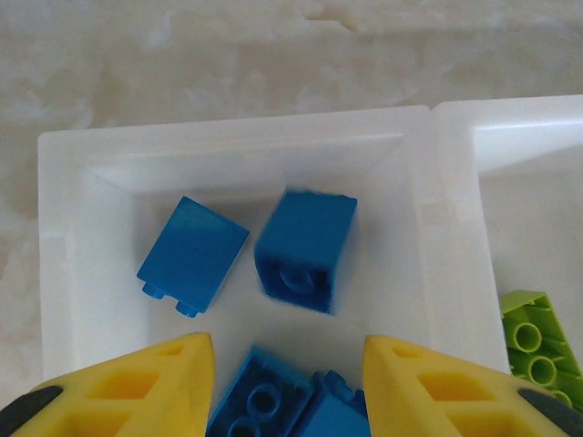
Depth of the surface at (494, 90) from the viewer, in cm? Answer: The surface at (494, 90) sits about 20cm away.
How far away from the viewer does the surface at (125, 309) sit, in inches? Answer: Its depth is about 5in.
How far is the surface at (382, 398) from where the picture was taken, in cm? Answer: The surface at (382, 398) sits about 8cm away.
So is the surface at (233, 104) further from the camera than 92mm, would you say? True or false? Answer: true
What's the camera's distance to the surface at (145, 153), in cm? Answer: The camera is 11cm from the surface at (145, 153).
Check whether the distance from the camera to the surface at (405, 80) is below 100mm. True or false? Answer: false
